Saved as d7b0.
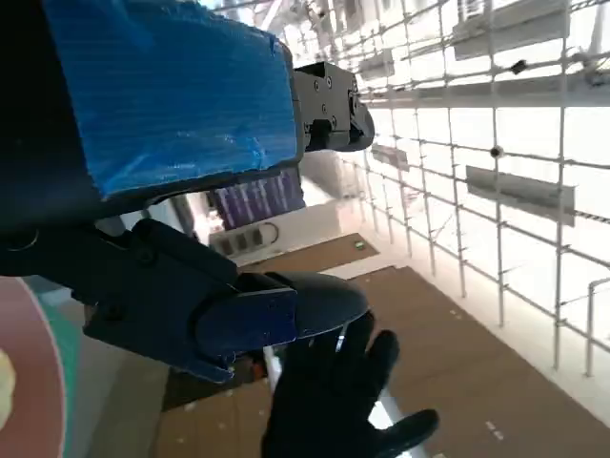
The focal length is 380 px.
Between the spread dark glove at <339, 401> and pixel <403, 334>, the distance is 2443mm.
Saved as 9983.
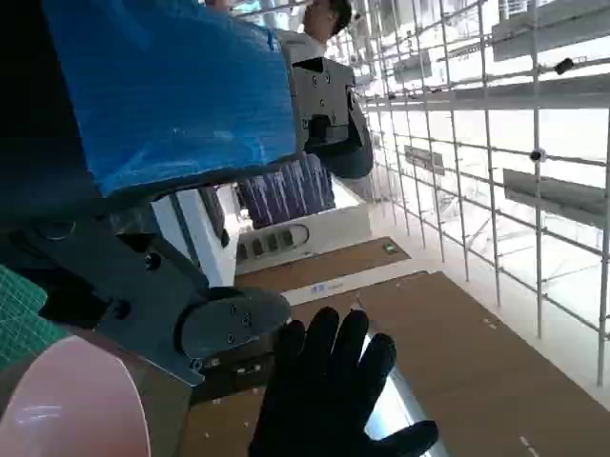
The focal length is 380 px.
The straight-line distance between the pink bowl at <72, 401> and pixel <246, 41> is 337mm.
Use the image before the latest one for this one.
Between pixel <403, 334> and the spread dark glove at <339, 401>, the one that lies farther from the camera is pixel <403, 334>.
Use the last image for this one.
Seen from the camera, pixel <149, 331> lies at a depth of 77mm.
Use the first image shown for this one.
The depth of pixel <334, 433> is 276mm.
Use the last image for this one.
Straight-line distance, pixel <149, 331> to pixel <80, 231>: 26mm.
